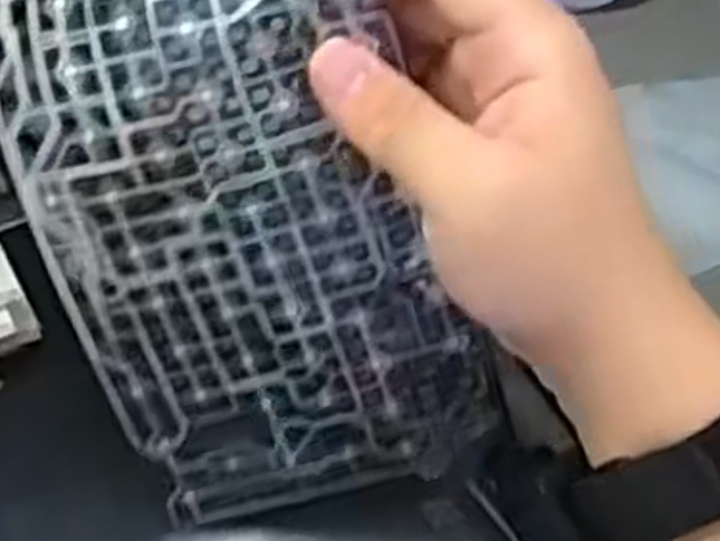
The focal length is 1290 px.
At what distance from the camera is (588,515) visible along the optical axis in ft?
1.218

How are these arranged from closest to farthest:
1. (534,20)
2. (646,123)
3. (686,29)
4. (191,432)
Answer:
(534,20)
(191,432)
(646,123)
(686,29)

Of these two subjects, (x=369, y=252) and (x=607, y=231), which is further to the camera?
(x=369, y=252)

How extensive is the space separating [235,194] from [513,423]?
12.5 centimetres

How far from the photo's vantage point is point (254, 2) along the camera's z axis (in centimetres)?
33.6

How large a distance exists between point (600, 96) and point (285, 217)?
0.096m

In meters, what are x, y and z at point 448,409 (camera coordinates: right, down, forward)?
(0.029, 0.046, 0.423)

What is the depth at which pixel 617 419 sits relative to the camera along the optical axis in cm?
34.8

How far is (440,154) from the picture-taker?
1.078 feet

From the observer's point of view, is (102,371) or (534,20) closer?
(534,20)

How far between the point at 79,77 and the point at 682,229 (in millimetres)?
311

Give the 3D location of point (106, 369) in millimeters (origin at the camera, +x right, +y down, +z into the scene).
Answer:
(-81, 31, 407)

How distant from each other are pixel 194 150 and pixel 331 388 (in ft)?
0.313

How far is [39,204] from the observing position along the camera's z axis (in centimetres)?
37.8

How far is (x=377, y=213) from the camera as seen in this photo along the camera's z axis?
378 mm

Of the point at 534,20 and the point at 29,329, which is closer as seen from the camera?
the point at 534,20

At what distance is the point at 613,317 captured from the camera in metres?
0.337

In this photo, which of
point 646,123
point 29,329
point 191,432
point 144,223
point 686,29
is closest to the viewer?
point 144,223

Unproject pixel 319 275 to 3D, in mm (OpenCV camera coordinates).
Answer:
(-12, 1, 388)

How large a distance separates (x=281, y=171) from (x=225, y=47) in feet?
0.136

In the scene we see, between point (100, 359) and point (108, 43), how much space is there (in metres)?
0.105

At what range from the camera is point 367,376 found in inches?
16.21

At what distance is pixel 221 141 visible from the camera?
1.181ft
